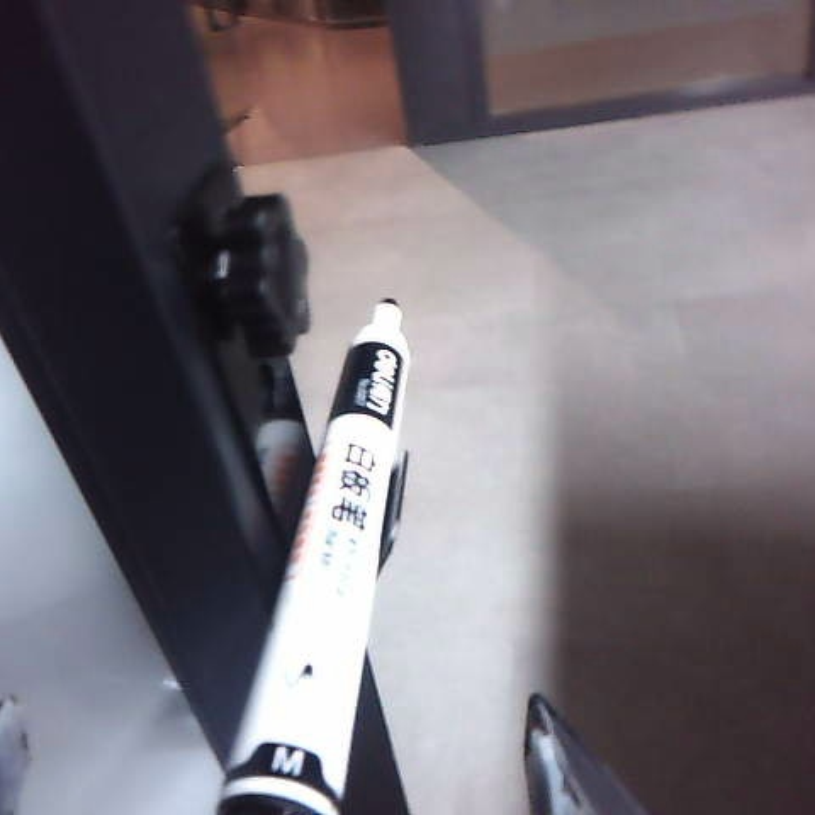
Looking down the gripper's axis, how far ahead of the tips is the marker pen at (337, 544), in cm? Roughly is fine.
4

